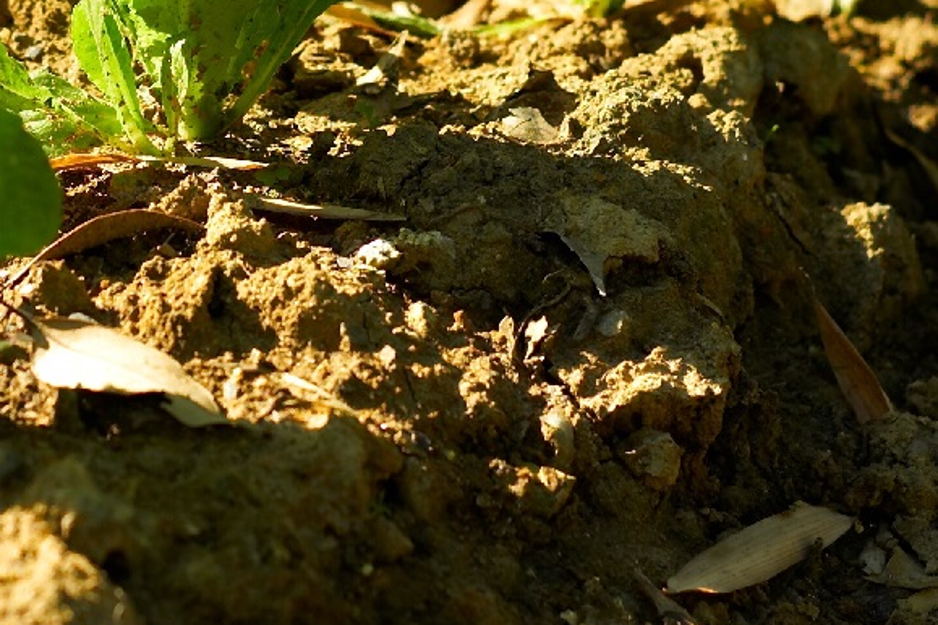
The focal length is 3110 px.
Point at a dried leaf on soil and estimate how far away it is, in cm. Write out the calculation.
Position in the image: (119, 368)
Edge pixels: (28, 323), (225, 416)
Apparent size = √((225 − 28)² + (416 − 323)²) = 218 px
Actual size ≈ 4.2 cm
Depth = focal length × actual size ÷ apparent size = 3110 × 4.2 ÷ 218 = 59.9 cm
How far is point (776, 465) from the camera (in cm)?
65.9
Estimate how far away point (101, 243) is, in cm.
64.7
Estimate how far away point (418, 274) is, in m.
0.645
